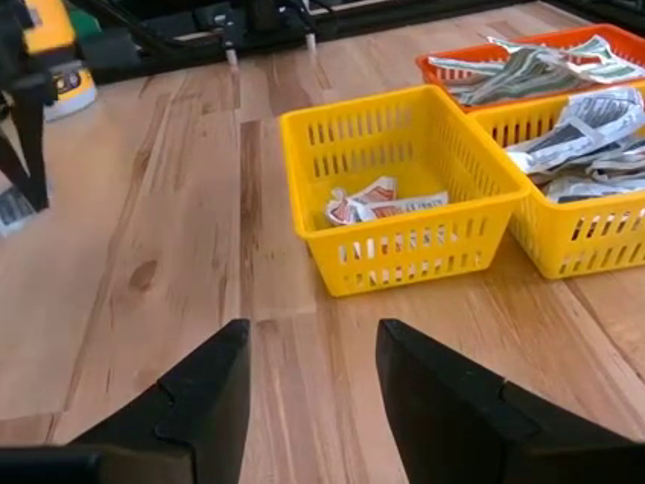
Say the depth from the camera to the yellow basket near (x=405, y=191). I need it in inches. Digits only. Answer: 14.1
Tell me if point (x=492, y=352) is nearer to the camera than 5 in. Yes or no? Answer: No
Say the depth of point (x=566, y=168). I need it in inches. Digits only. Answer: 12.0
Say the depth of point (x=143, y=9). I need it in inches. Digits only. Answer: 36.3
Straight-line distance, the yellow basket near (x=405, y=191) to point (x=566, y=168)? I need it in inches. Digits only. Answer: 3.9
